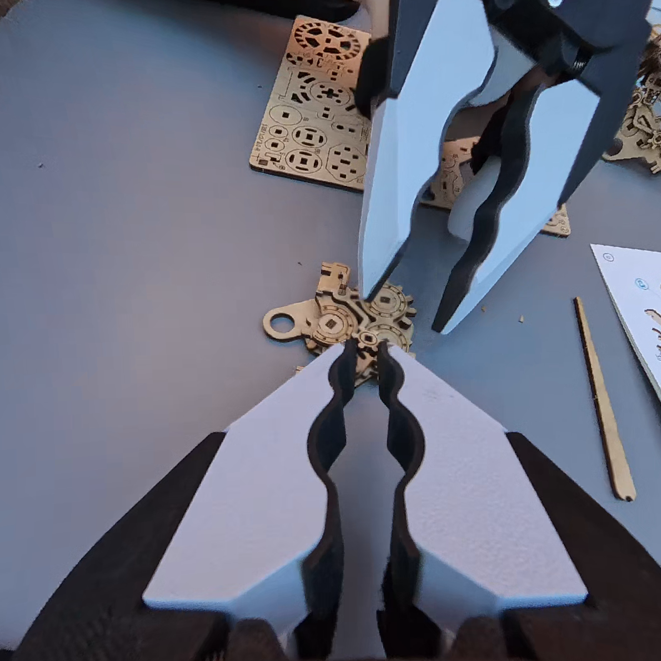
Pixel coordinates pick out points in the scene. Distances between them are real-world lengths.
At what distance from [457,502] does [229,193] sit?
202 millimetres

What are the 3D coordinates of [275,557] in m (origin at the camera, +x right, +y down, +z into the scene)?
(-0.008, 0.036, 0.067)

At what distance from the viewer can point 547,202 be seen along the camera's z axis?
16.9 centimetres

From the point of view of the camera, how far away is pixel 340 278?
20.5 centimetres

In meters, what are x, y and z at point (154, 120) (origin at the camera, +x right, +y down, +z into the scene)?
(-0.090, -0.106, 0.260)

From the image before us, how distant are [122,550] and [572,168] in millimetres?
186

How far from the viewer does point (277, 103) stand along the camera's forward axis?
28.1cm

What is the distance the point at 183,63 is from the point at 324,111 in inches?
3.46

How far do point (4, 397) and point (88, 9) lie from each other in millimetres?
261

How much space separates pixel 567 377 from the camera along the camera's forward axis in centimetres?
19.6

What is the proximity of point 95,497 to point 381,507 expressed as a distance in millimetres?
95

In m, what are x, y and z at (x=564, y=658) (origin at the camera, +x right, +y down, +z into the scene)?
(0.030, 0.042, 0.049)

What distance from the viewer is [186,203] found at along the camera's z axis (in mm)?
229

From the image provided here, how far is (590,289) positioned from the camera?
9.10 inches

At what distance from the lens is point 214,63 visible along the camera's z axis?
300 mm

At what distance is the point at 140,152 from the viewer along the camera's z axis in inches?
9.66

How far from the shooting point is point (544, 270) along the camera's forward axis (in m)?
0.23
